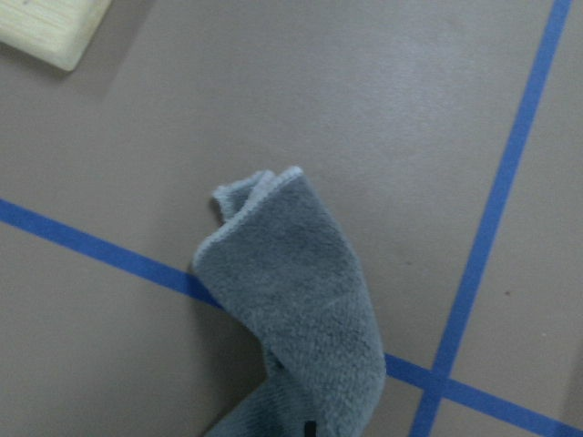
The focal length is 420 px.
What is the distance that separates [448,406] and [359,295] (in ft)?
0.249

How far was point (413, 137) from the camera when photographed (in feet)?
0.738

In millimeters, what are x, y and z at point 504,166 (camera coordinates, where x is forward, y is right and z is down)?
(227, 114, -28)

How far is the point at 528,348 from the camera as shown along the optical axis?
8.53 inches

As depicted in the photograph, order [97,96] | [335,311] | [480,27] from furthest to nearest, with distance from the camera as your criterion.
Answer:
[480,27] → [97,96] → [335,311]

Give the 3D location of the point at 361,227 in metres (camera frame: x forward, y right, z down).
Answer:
(0.217, 0.035, 0.005)

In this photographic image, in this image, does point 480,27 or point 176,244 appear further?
point 480,27

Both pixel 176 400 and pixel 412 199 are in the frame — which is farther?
pixel 412 199

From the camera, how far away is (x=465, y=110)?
229 mm

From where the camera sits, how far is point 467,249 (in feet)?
0.722

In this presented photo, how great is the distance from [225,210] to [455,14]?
0.169 metres

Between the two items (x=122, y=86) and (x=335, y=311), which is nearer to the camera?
(x=335, y=311)

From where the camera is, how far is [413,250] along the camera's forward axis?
21.8 cm

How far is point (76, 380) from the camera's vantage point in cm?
19.8

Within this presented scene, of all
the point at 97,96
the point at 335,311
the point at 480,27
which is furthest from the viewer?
the point at 480,27

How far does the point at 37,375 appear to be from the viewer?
0.647ft

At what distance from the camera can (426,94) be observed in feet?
0.749

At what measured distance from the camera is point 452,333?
215 mm

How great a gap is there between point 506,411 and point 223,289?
155 mm

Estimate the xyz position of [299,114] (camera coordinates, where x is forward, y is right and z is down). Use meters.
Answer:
(0.221, 0.003, -0.054)

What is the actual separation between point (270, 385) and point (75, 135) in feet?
0.510

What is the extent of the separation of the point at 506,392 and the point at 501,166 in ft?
0.386

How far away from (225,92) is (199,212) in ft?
0.211
